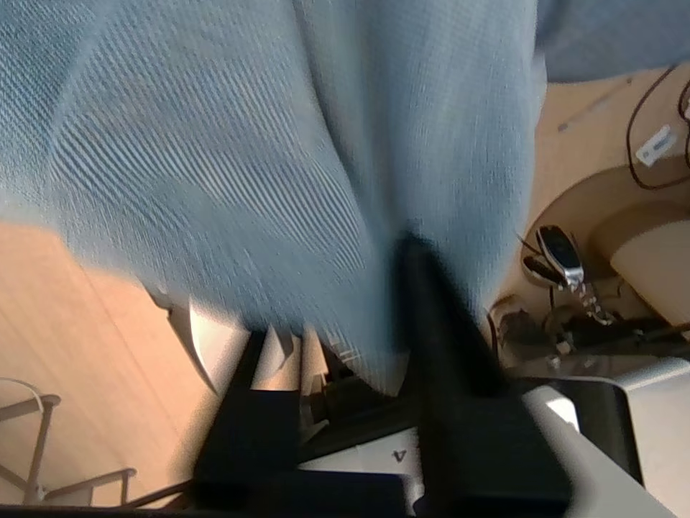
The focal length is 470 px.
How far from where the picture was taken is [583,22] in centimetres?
25.4

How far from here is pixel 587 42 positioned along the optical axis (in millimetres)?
268

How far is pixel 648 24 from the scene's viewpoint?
27.1 centimetres

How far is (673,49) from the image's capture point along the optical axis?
0.294 m

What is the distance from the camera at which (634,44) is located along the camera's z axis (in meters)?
0.280

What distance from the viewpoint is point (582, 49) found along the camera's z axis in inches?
10.63
